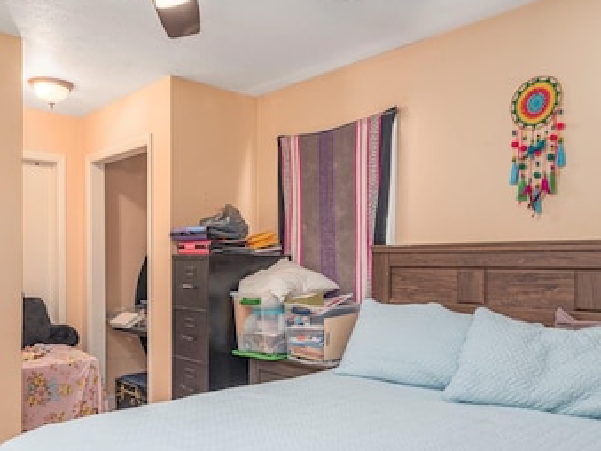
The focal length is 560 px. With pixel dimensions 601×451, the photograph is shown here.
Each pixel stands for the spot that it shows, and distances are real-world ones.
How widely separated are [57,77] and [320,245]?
196cm

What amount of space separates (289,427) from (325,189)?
1.97 meters

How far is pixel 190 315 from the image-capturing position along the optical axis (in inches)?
130

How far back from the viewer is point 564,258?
8.09 feet

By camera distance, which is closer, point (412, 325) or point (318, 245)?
point (412, 325)

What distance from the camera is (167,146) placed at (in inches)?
139

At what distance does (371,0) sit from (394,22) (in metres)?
0.28

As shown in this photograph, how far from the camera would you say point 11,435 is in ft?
9.04

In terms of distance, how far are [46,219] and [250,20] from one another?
254 centimetres

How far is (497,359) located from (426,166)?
1262 mm

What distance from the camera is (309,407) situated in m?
1.95

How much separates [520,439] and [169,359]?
2394 mm

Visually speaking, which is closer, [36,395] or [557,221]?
[557,221]

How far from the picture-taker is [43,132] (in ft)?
14.0

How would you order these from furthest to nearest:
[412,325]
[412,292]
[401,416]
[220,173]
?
1. [220,173]
2. [412,292]
3. [412,325]
4. [401,416]

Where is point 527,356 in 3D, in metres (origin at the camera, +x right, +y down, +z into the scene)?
(0.81, 0.47, 2.06)

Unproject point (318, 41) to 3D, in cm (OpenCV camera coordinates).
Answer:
(8, -98, 313)

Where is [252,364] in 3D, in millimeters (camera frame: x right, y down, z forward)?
(-283, 813, 3185)

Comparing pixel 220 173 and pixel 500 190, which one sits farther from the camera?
pixel 220 173

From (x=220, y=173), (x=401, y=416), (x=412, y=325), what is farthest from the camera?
(x=220, y=173)

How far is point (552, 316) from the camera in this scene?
8.11 ft

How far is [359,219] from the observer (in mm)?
3294

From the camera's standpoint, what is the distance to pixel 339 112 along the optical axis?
349 centimetres
